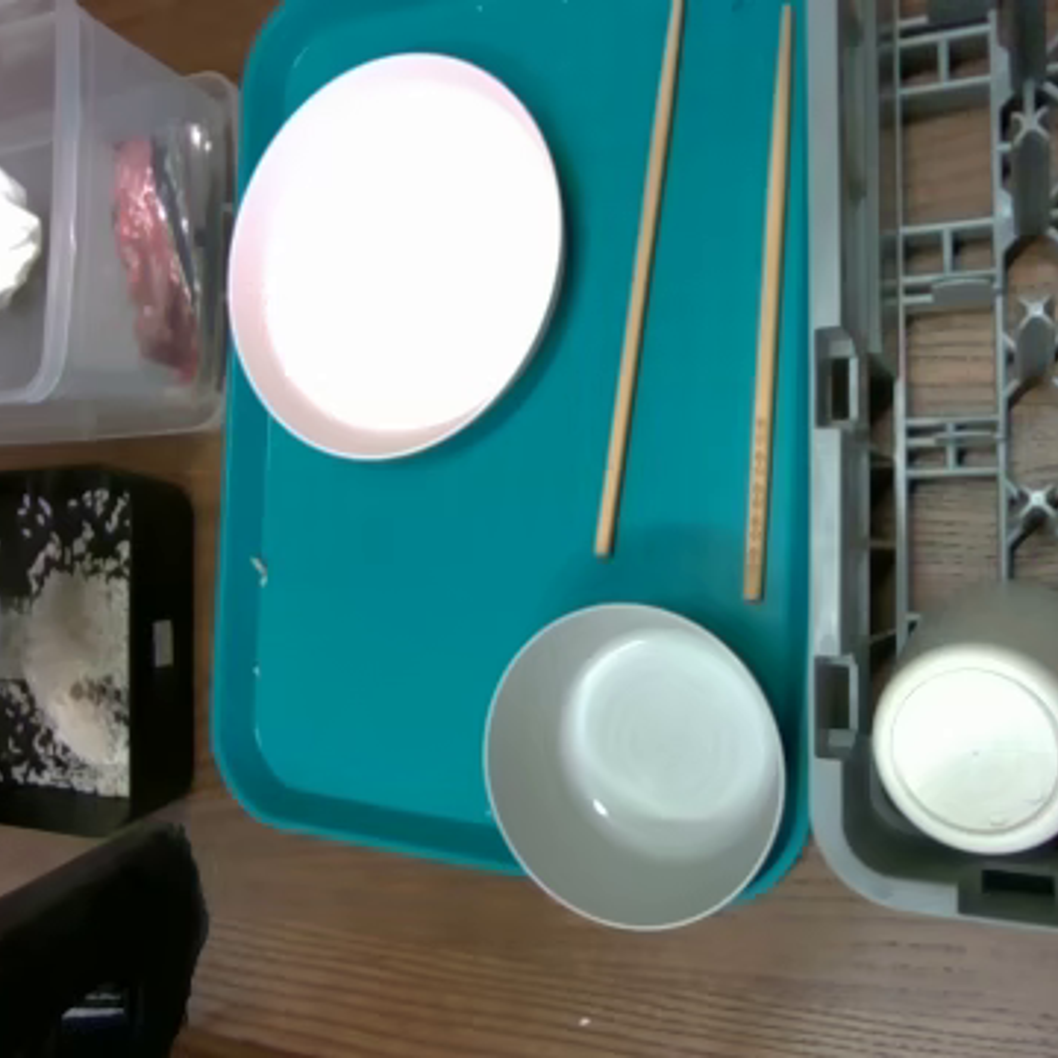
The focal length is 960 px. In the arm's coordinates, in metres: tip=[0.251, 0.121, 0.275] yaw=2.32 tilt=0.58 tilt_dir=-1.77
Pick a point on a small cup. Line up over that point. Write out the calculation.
Small cup: at (1003, 703)
Where the gripper would land: (885, 672)
Error right in the picture ≈ 0.031 m
Error up in the picture ≈ -0.005 m
Picture right, in the arm's axes = (cos(yaw), sin(yaw)) = (cos(2.32), sin(2.32)) = (-0.681, 0.732)
Picture up, in the arm's axes = (-sin(yaw), cos(yaw)) = (-0.732, -0.681)
Move = error right · picture right + error up · picture up = 0.031 · (-0.681, 0.732) + (-0.005) · (-0.732, -0.681) = (-0.017, 0.026) m
New position = tip + move = (0.251, 0.121) + (-0.017, 0.026) = (0.234, 0.147) m
Distance to move = √((-0.017)² + 0.026²) = 0.031 m
Lined up before moving (within 0.02 m)? 0.031 ≥ 0.02, so no
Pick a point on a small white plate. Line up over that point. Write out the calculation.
Small white plate: at (398, 245)
Where the gripper would land: (885, 672)
Error right in the picture ≈ -0.238 m
Error up in the picture ≈ 0.177 m
Picture right, in the arm's axes = (cos(yaw), sin(yaw)) = (cos(2.32), sin(2.32)) = (-0.681, 0.732)
Picture up, in the arm's axes = (-sin(yaw), cos(yaw)) = (-0.732, -0.681)
Move = error right · picture right + error up · picture up = -0.238 · (-0.681, 0.732) + 0.177 · (-0.732, -0.681) = (0.033, -0.295) m
New position = tip + move = (0.251, 0.121) + (0.033, -0.295) = (0.284, -0.174) m
Distance to move = √(0.033² + (-0.295)²) = 0.297 m
Lined up before moving (within 0.02 m)? 0.297 ≥ 0.02, so no
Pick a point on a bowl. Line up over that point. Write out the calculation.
Bowl: at (633, 733)
Where the gripper would land: (885, 672)
Error right in the picture ≈ -0.115 m
Error up in the picture ≈ -0.042 m
Picture right, in the arm's axes = (cos(yaw), sin(yaw)) = (cos(2.32), sin(2.32)) = (-0.681, 0.732)
Picture up, in the arm's axes = (-sin(yaw), cos(yaw)) = (-0.732, -0.681)
Move = error right · picture right + error up · picture up = -0.115 · (-0.681, 0.732) + (-0.042) · (-0.732, -0.681) = (0.109, -0.056) m
New position = tip + move = (0.251, 0.121) + (0.109, -0.056) = (0.360, 0.065) m
Distance to move = √(0.109² + (-0.056)²) = 0.123 m
Lined up before moving (within 0.02 m)? 0.123 ≥ 0.02, so no
